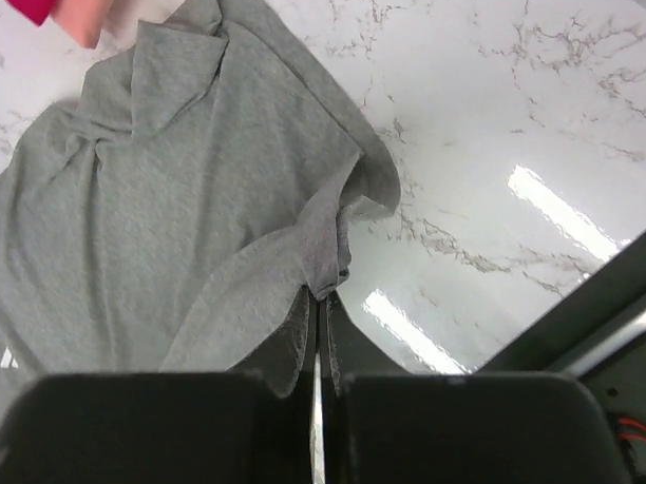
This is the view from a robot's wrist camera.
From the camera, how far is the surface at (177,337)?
40.5 cm
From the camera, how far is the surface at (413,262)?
32.5 cm
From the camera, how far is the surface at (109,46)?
39.5 cm
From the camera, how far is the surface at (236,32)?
33.3 cm
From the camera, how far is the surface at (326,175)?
33.3 cm
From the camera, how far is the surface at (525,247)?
29.4 cm
